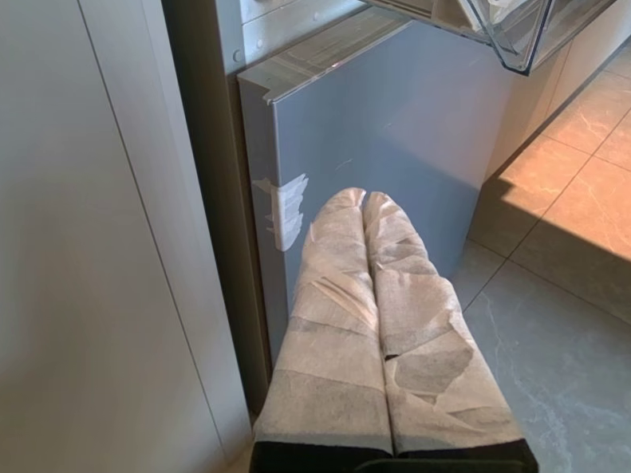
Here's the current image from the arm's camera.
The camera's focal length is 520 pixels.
The point at (516, 395) is at a depth of 111 cm.
Of the point at (623, 407) and the point at (591, 65), the lower depth value goes to the point at (623, 407).
The Euclidean distance from the point at (516, 395) to the point at (623, 407) measures 22 cm.
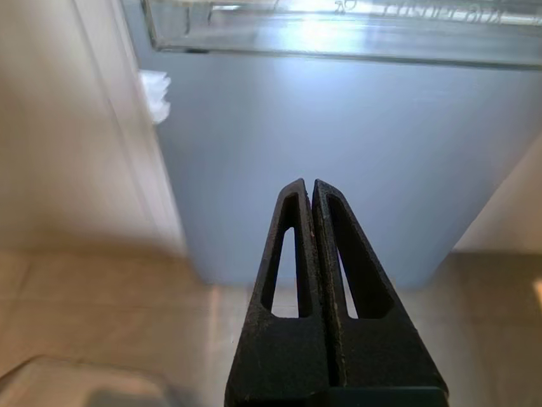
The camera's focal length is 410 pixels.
The point at (285, 12) is at a depth of 30 cm.
Of the point at (287, 144) and the point at (533, 328), the lower depth value goes to the point at (287, 144).
The Euclidean distance from the point at (285, 12) to the point at (535, 292) measures 114 cm.
